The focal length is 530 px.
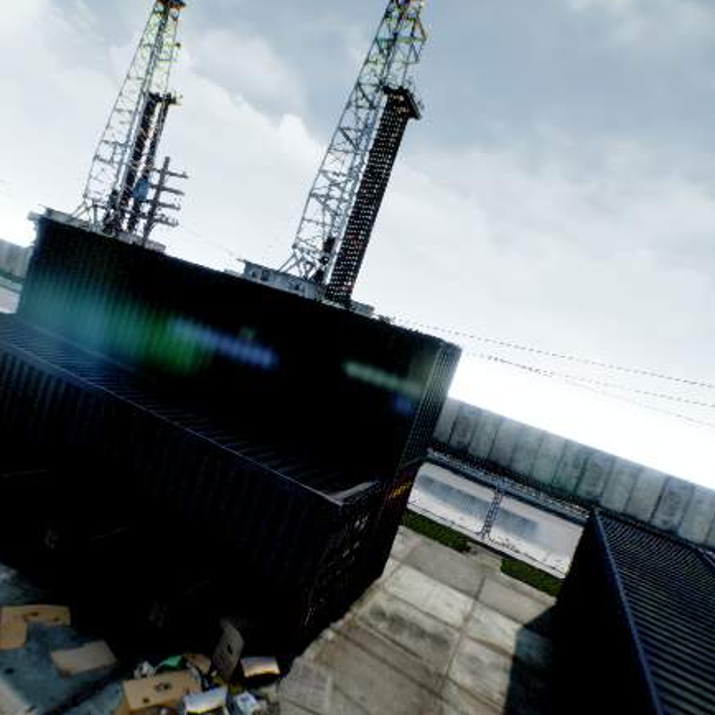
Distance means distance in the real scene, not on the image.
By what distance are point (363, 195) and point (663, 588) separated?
146 feet

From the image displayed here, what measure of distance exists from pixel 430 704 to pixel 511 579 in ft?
25.7

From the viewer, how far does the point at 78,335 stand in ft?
46.0

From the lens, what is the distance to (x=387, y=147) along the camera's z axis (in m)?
47.7

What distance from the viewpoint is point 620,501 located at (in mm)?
29437

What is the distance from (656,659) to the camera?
6.91 meters

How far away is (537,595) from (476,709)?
22.7 ft

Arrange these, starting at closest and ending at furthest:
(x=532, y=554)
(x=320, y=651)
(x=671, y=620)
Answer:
(x=671, y=620), (x=320, y=651), (x=532, y=554)

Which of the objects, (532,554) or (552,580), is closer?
(552,580)

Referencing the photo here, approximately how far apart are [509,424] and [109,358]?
24.2 metres

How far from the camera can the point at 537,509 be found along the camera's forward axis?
27.3 meters

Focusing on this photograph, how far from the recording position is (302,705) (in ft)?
26.0

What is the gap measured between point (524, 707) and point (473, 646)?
165cm

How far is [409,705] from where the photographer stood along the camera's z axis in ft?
28.9

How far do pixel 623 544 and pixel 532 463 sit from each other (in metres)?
19.1

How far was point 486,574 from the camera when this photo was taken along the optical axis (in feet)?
51.9

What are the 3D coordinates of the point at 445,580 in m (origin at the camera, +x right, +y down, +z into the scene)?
(2.32, 6.01, 14.33)

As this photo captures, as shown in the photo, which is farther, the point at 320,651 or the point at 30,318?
the point at 30,318

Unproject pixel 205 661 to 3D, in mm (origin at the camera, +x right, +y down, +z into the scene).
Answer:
(-2413, 4794, 8067)

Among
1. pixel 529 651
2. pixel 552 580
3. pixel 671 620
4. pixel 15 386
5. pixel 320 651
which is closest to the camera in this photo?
pixel 671 620

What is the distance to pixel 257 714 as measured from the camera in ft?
24.4

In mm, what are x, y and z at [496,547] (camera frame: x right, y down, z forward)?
(4734, 6579, 18547)

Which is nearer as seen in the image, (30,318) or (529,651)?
(529,651)
